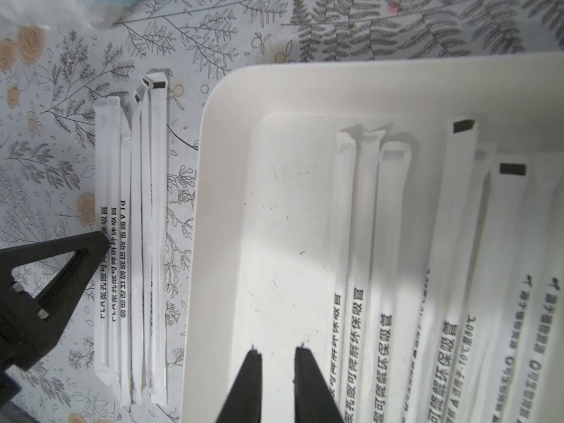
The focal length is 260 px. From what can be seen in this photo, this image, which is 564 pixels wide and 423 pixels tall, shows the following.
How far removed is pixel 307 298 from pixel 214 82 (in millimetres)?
147

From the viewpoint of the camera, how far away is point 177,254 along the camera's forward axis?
193mm

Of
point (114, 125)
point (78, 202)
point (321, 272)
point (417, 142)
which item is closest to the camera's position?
point (417, 142)

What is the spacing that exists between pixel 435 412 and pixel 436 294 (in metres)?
0.058

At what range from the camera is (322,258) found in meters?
0.153

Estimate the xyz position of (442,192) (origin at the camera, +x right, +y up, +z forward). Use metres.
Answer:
(0.080, 0.009, 0.130)

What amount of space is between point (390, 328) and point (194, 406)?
0.123m

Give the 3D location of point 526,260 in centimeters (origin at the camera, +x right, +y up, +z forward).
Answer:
(11.2, -2.1, 11.8)

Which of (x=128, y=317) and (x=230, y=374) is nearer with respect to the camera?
(x=230, y=374)

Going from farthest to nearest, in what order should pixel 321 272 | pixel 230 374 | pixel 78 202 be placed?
pixel 78 202, pixel 230 374, pixel 321 272

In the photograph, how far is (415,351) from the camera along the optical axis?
13.7cm

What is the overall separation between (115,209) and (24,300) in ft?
0.257

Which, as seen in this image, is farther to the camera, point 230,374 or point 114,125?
point 114,125

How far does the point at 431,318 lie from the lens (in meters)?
0.132

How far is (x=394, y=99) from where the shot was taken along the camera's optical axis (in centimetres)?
12.4

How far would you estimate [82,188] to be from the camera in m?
0.224

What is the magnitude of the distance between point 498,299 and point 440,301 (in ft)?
0.079

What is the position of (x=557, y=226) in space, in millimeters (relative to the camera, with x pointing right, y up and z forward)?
(121, -6, 114)

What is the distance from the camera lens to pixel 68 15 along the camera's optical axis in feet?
0.520

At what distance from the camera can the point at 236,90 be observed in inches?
5.20

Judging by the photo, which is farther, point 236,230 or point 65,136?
point 65,136

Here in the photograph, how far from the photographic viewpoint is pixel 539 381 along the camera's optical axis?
4.67 inches

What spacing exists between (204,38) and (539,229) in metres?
0.214
